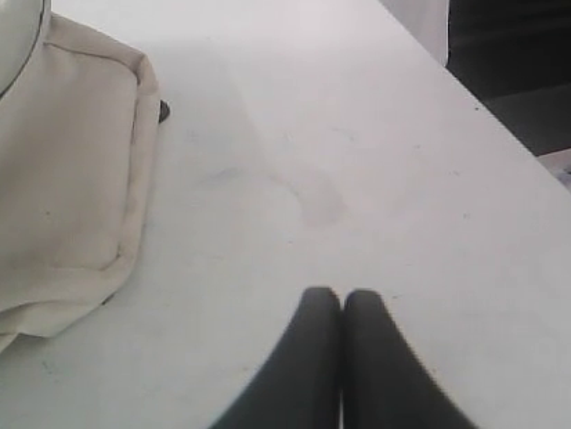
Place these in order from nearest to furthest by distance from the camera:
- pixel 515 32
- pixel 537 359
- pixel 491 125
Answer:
pixel 537 359 < pixel 491 125 < pixel 515 32

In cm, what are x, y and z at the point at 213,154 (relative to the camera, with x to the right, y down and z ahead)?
(-4.6, -3.9, 44.1)

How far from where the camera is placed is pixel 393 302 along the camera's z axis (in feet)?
1.100

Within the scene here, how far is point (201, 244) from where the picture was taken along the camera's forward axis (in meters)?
0.378

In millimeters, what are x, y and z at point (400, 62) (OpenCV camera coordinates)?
(89, -118, 521)

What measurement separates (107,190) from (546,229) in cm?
24.1

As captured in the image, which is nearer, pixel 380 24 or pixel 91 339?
pixel 91 339

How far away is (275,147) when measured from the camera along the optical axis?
0.444 m

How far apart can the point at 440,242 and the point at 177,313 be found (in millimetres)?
141

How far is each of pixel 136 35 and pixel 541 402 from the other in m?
0.443

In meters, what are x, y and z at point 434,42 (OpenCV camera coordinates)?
(0.197, -0.228, 0.877)

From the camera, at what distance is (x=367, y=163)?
42.3 cm

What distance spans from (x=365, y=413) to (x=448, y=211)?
314 millimetres

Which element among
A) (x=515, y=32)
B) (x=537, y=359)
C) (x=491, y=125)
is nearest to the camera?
(x=537, y=359)

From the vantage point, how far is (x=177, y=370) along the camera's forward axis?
1.036 feet

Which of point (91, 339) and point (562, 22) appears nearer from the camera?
point (91, 339)

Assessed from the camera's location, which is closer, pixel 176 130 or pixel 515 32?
pixel 176 130

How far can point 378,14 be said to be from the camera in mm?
593

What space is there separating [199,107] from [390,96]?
0.137 metres

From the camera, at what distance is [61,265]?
332 mm

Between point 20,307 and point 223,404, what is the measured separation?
9.9 centimetres

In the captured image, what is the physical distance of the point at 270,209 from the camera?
1.298 ft

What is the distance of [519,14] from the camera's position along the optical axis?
2.100m
